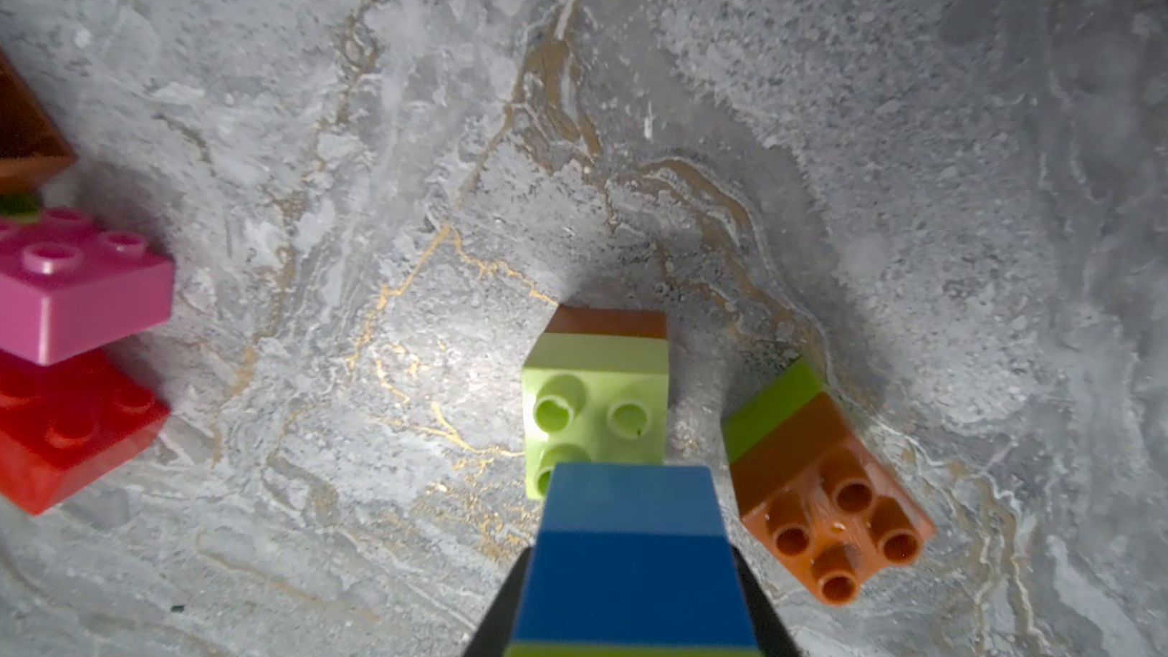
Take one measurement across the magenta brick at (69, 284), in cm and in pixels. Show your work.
True size ~ 3.9 cm
Edge pixels: (69, 210), (69, 357)
Size in the image = 357 - 210 = 147 px
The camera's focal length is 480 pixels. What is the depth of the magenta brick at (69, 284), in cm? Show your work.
Depth = focal length * true size / size in the image = 480 * 3.9 / 147 = 12.7 cm
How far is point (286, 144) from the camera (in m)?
0.130
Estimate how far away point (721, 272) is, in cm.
13.3
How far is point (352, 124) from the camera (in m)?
0.127
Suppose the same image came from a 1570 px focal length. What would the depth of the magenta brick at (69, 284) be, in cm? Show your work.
Depth = focal length * true size / size in the image = 1570 * 3.9 / 147 = 41.7 cm
